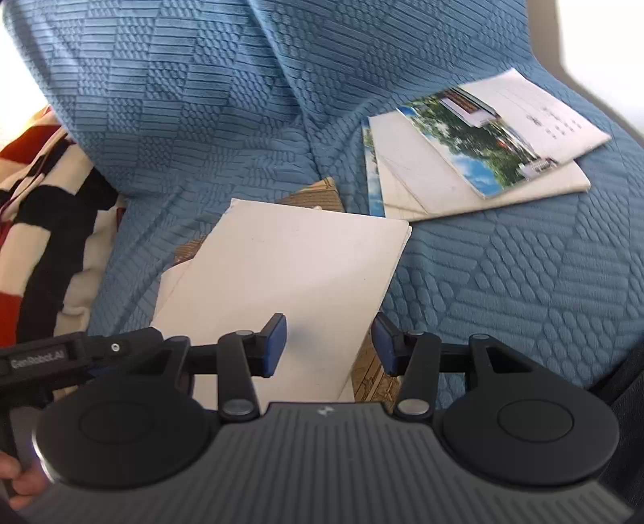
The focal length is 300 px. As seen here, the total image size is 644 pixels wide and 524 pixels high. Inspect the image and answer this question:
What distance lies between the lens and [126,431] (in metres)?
0.041

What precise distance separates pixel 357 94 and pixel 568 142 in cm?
24.4

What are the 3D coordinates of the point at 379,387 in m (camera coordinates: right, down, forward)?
(0.030, 0.077, 0.157)

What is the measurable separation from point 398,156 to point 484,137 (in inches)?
3.32

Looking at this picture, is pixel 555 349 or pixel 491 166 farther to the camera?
pixel 491 166

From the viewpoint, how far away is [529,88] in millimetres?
251

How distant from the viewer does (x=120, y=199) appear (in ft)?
1.338

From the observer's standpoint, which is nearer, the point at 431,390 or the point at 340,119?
the point at 431,390

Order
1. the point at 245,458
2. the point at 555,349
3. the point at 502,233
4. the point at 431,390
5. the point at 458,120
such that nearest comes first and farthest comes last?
the point at 245,458
the point at 431,390
the point at 555,349
the point at 502,233
the point at 458,120

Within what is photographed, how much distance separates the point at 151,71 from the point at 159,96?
0.038m

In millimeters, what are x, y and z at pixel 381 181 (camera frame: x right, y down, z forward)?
(47, -60, 249)

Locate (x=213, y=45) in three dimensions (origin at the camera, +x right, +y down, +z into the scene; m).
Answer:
(-0.130, -0.236, 0.264)

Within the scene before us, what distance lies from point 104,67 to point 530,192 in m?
0.480

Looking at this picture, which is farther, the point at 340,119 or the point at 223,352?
the point at 340,119

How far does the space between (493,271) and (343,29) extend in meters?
0.289

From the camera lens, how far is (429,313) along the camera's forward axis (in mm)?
176

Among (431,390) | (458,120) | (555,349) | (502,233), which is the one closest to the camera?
(431,390)

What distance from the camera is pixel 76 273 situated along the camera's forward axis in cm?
31.0

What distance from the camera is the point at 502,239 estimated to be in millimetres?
182

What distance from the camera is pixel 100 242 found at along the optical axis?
360mm

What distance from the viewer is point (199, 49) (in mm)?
264

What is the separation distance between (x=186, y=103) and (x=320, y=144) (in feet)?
0.616

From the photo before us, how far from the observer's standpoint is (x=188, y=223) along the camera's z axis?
1.030 ft
